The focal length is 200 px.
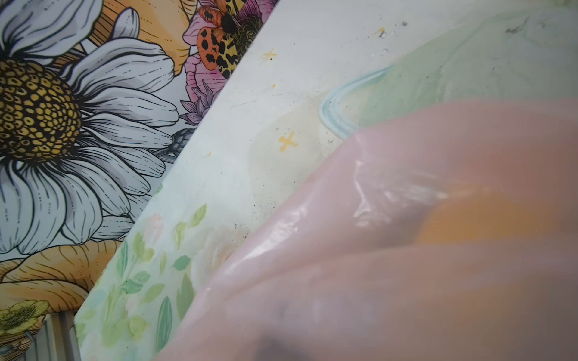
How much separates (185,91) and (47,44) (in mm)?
143

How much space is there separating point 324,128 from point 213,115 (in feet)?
0.546

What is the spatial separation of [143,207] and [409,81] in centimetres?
42.3

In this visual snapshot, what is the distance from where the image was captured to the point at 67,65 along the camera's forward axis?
22.7 centimetres

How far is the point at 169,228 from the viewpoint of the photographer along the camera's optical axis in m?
0.264

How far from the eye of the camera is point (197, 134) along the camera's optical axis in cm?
29.0

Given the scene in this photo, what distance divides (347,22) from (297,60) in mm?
68

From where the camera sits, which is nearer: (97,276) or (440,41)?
(440,41)

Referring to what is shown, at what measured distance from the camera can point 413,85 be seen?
18.3cm

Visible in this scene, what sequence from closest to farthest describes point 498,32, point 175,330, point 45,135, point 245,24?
1. point 498,32
2. point 175,330
3. point 45,135
4. point 245,24

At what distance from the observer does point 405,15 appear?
21.0cm

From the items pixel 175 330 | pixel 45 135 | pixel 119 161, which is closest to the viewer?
pixel 175 330

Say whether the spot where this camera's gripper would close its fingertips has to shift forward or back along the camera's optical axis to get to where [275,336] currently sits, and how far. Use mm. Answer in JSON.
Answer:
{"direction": "back", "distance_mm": 27}

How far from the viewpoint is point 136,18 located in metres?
0.248

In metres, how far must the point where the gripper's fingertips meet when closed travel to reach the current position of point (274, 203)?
0.119

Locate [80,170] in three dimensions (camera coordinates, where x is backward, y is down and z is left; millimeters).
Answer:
(-278, -24, 279)

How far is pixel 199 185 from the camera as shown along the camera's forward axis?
26.2 centimetres

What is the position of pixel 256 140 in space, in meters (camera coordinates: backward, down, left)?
(-0.243, -0.054, 0.033)

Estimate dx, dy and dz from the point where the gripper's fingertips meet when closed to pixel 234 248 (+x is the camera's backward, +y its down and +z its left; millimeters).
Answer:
(-116, 7, 52)

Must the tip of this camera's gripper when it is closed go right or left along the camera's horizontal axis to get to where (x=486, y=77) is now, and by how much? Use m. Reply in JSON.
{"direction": "right", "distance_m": 0.159}

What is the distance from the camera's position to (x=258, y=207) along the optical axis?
8.45 inches

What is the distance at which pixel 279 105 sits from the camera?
0.806 feet

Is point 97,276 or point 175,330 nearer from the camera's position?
point 175,330

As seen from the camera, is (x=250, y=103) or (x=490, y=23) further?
(x=250, y=103)

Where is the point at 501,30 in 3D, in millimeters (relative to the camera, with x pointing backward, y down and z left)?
(-165, -121, -178)

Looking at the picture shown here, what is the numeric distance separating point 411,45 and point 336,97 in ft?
0.264

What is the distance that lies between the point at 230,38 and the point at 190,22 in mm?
64
